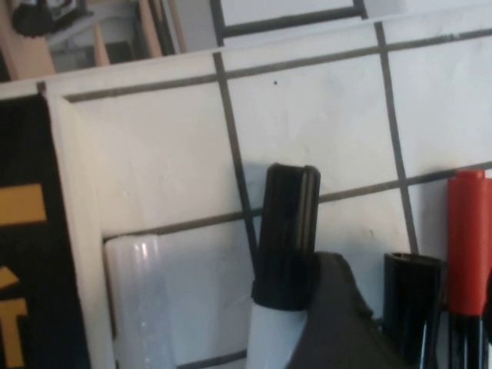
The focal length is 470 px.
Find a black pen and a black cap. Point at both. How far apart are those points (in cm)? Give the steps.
Black pen: at (411, 300), depth: about 12.5 cm
Black cap: at (286, 231), depth: about 12.0 cm
Gap in the image plane: about 3.8 cm
Depth gap = 12.5 - 12.0 = 0.5 cm
Distance = sqrt(gap in the image plane^2 + depth gap^2) = sqrt(3.8^2 + 0.5^2) = 3.8 cm
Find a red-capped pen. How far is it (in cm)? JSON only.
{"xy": [469, 246], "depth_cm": 13.3}
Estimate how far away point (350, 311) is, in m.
0.082
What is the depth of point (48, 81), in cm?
12.5
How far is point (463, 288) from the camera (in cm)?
13.4
